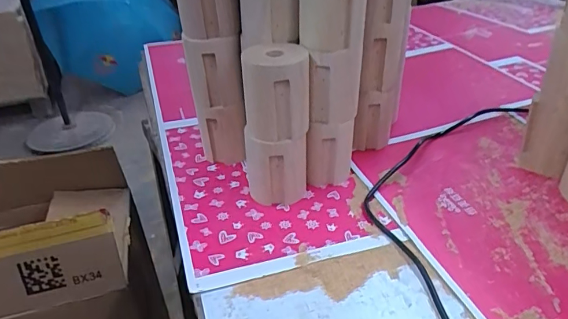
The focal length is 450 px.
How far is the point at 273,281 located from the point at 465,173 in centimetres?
34.5

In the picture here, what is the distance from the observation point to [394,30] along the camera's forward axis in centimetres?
64.6

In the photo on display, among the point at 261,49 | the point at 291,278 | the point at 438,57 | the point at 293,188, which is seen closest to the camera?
the point at 291,278

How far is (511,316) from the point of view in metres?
0.454

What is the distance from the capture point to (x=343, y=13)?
544mm

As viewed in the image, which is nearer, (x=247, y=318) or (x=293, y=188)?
(x=247, y=318)

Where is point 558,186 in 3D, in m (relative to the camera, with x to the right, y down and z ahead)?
(0.378, 0.038, 0.626)

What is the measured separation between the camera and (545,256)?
1.716 ft

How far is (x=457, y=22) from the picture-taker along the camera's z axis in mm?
1405

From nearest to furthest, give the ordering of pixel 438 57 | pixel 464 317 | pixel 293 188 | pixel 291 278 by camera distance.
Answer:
pixel 464 317 → pixel 291 278 → pixel 293 188 → pixel 438 57

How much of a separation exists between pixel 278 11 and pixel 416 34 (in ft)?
2.446

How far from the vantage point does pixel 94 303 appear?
0.654 meters

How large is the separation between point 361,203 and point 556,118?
286 millimetres

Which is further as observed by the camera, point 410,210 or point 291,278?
point 410,210

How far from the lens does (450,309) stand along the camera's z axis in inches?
18.33

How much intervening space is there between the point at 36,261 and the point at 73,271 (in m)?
0.048

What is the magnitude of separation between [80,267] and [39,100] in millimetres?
2068

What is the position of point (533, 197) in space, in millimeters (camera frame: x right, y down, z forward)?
(334, 51, 610)

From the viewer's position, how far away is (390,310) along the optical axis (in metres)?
0.465

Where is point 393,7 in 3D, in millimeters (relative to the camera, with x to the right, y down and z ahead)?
(154, -214, 637)

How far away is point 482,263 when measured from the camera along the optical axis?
0.513m

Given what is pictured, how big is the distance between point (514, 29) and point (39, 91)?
219.6cm

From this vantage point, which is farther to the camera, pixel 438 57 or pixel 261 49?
pixel 438 57
